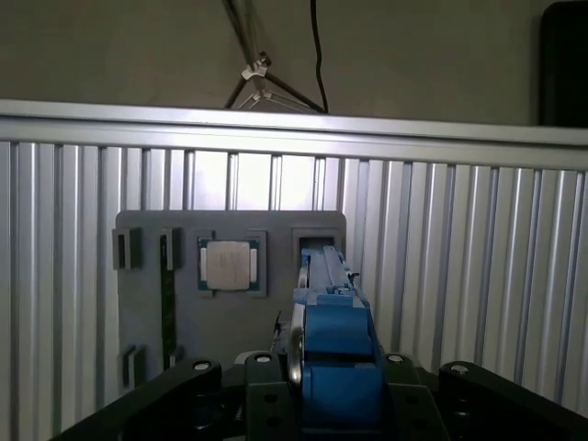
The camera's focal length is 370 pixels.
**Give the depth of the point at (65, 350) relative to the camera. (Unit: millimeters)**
around 333mm

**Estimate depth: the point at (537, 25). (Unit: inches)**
around 43.8in

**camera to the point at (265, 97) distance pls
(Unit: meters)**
around 0.951m

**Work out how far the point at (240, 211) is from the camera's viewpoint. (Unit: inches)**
around 12.7in

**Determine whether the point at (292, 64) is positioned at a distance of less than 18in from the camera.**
no

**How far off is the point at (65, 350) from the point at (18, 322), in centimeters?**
around 5.0cm

